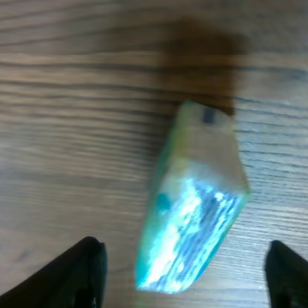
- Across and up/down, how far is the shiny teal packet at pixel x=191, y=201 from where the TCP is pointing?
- 0.4 cm right, 1.8 cm up.
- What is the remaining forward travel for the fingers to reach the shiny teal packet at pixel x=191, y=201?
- Around 0.6 cm.
